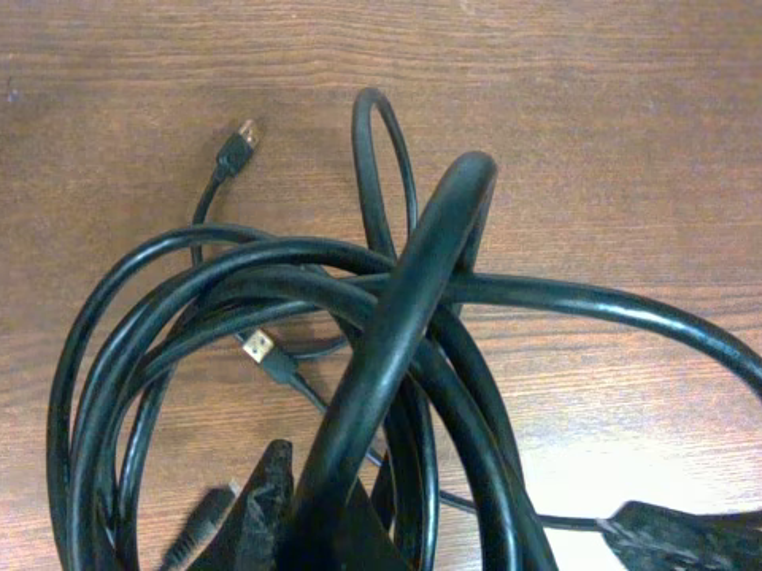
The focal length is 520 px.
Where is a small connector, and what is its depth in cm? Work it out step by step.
Position in the image: (242, 143)
Edges: (219, 178), (255, 123)
Apparent size = √((255 - 219)² + (178 - 123)²) = 66 px
True size ≈ 4.0 cm
Distance from the camera = focal length × true size / apparent size = 520 × 4.0 / 66 = 31.5 cm
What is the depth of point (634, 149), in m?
0.335
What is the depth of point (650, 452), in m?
0.303
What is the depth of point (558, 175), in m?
0.325
